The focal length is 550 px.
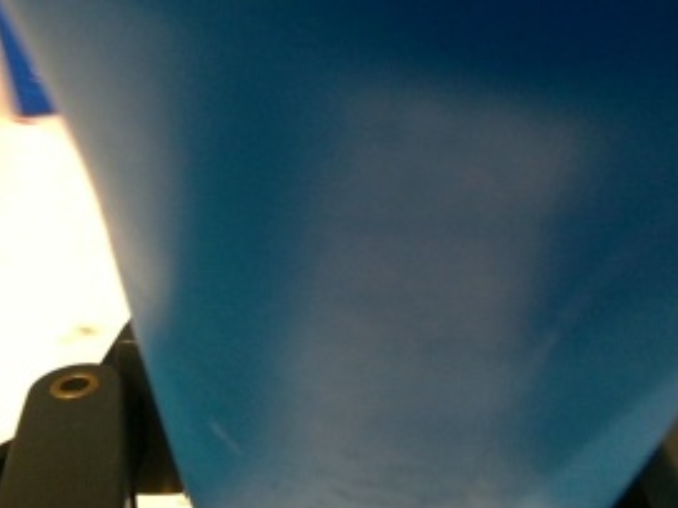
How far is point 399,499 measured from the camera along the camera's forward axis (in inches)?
2.65

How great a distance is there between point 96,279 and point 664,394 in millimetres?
269

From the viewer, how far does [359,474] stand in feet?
0.211

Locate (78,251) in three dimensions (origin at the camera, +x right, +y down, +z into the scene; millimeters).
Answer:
(-142, -1, 285)

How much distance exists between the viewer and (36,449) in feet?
0.200

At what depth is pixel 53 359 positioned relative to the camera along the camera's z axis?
240mm

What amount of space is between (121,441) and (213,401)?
0.014 m

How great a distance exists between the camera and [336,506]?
69 mm

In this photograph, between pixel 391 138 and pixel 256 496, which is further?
pixel 256 496

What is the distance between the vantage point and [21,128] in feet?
1.141

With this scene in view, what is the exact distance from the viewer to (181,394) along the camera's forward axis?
0.064m

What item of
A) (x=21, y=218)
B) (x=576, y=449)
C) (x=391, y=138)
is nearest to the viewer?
(x=391, y=138)

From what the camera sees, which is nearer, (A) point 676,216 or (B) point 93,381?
(A) point 676,216

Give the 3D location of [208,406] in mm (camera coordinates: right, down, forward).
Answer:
(-15, 18, 63)

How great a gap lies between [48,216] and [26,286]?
2.05 inches

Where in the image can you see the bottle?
(461, 271)

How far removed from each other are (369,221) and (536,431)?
0.032 m

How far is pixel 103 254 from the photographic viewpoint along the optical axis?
0.940ft
